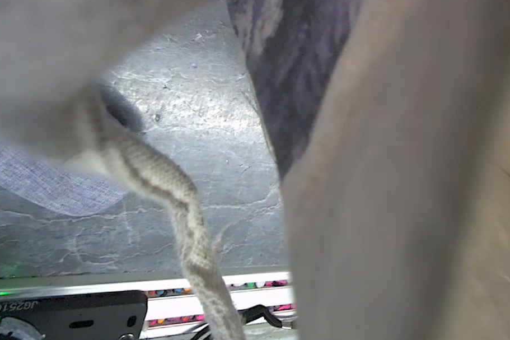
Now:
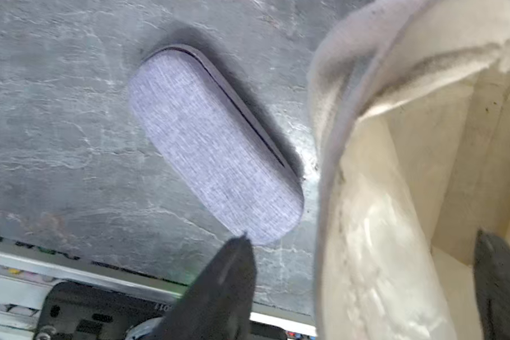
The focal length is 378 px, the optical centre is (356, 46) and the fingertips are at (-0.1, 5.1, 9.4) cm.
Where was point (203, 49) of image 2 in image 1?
out of view
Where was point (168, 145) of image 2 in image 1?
out of view
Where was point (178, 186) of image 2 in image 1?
out of view
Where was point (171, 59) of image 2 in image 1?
out of view
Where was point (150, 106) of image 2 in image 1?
out of view
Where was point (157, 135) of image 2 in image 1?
out of view
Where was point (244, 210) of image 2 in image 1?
[59, 182]
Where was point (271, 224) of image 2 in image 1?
[101, 191]
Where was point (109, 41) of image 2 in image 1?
out of view
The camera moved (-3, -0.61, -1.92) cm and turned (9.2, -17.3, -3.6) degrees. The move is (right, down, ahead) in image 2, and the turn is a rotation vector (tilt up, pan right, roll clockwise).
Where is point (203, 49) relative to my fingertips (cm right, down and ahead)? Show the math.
Same point in image 1: out of view, so can't triangulate
Depth ~ 29.0 cm
Right of the camera = (x - centre x) * depth / focal length = (203 - 356) * 29.0 / 378 = -11.7 cm
Down from the camera = (y - centre y) * depth / focal length = (49 - 46) * 29.0 / 378 = 0.2 cm
Offset = (right, down, depth) - fingertips = (-11.7, 0.2, 29.0) - (-0.1, 5.1, 9.4) = (-11.6, -4.9, 19.6) cm
Between the fingers? no
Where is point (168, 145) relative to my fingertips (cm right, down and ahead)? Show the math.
Same point in image 1: out of view, so can't triangulate
Depth ~ 27.4 cm
Right of the camera ~ -13.7 cm
Down from the camera ~ 6.8 cm
Offset = (right, down, depth) - fingertips = (-13.7, 6.8, 27.4) - (-0.1, 5.1, 9.4) = (-13.6, 1.7, 18.0) cm
Between the fingers? no
